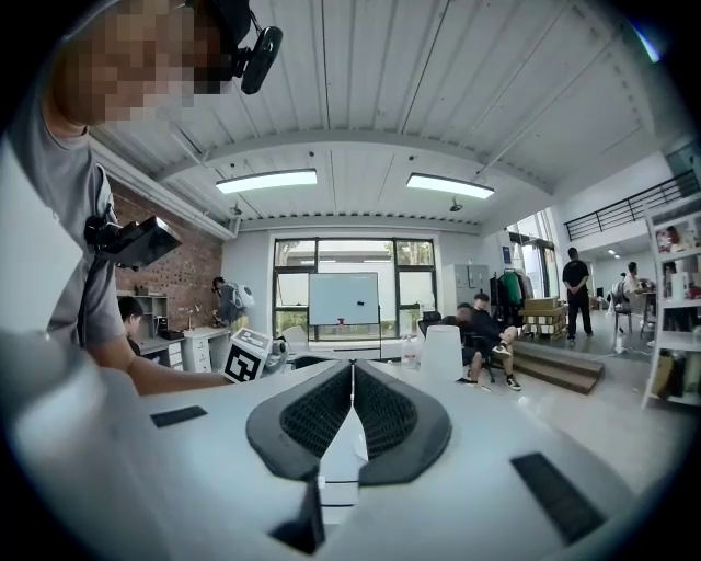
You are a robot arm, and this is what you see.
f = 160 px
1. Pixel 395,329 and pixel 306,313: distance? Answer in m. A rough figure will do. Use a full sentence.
The vector from pixel 395,329 to pixel 306,313 has a length of 1.92 metres.
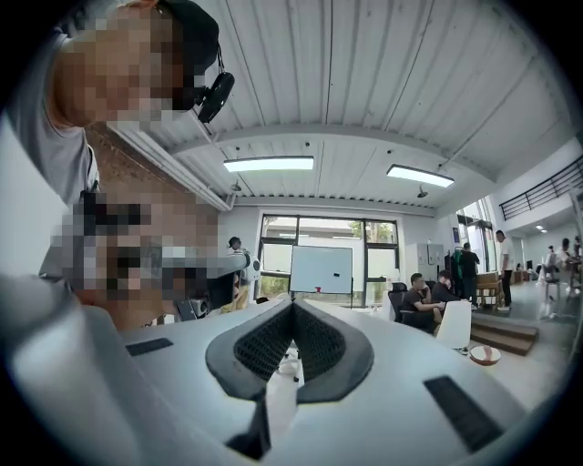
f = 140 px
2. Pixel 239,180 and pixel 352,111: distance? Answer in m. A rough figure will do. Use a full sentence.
The vector from pixel 239,180 to pixel 352,111 has a length of 2.33 metres.
